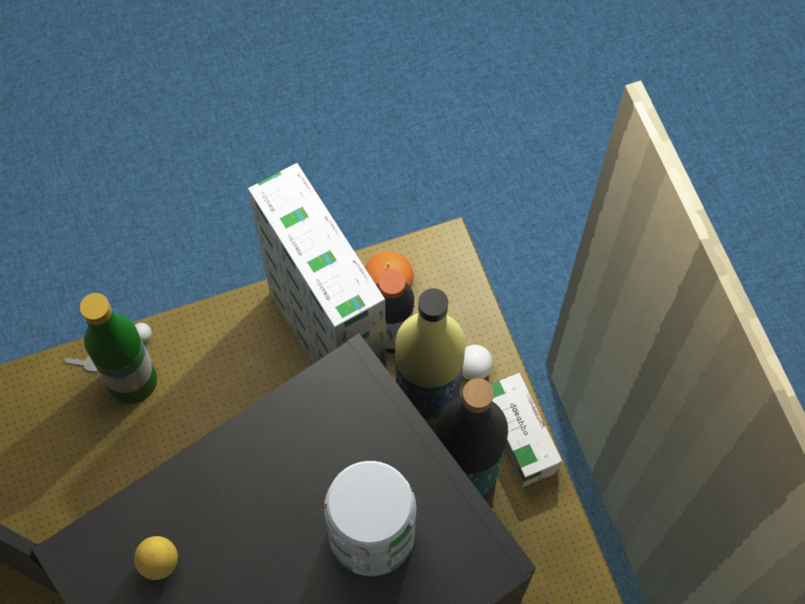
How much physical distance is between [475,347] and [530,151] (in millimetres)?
1059

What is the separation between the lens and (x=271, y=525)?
1321mm

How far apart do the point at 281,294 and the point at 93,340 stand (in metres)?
0.232

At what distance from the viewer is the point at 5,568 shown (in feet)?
5.203

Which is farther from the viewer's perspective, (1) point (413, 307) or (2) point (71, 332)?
(2) point (71, 332)

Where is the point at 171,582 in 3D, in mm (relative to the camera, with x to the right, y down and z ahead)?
(-216, 262, 1299)

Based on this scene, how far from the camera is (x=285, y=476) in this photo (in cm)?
133.9

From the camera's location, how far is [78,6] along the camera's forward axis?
276.7 centimetres

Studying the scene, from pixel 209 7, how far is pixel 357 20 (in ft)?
0.973

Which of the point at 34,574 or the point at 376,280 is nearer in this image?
the point at 34,574

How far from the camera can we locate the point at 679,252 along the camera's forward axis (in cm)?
162.2

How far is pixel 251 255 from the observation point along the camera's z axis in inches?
100.64

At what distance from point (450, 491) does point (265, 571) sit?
19.1cm

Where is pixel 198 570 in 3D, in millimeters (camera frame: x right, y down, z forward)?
(-191, 252, 1304)

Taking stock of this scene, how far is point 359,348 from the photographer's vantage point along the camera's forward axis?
1391 millimetres

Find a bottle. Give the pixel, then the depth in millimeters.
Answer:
(475, 434), 1412 millimeters

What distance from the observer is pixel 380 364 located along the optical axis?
1384mm

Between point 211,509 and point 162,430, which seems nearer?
point 211,509
